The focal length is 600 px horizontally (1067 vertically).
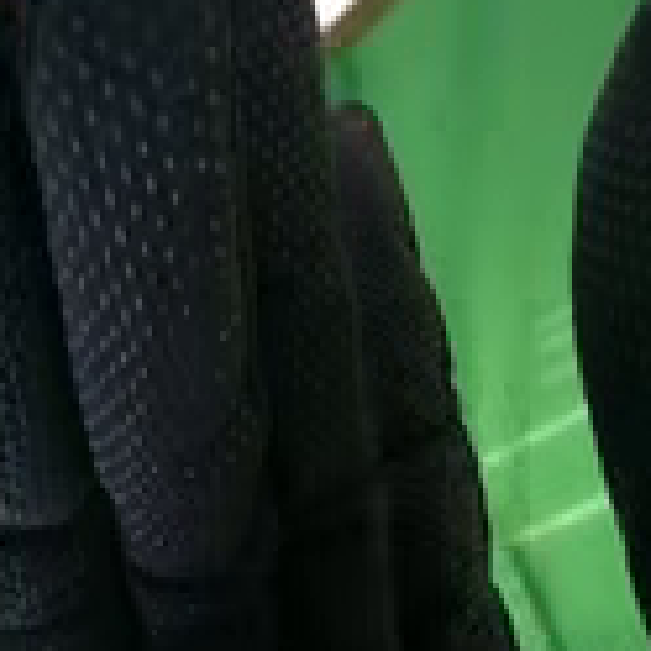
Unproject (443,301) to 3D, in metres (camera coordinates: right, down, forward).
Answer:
(0.259, -0.028, 1.349)

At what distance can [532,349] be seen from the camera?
126.2 centimetres

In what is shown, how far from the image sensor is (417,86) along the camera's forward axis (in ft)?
4.408

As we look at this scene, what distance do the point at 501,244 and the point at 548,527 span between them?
353 millimetres

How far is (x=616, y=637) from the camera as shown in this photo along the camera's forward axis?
1246 mm

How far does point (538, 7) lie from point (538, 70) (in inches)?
2.68

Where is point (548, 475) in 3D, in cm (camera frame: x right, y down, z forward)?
(46.5, 17.8, 127.0)

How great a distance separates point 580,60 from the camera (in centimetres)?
118.4

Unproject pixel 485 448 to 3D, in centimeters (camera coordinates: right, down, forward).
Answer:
(34.9, 15.5, 132.7)

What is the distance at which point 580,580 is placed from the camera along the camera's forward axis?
1266mm

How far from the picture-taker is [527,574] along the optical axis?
1310mm

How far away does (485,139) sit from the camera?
1.280m

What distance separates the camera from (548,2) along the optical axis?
1.205m

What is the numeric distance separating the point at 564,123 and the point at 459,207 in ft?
0.734

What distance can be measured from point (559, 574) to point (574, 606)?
1.89 inches

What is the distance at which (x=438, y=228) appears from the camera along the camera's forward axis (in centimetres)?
134.1
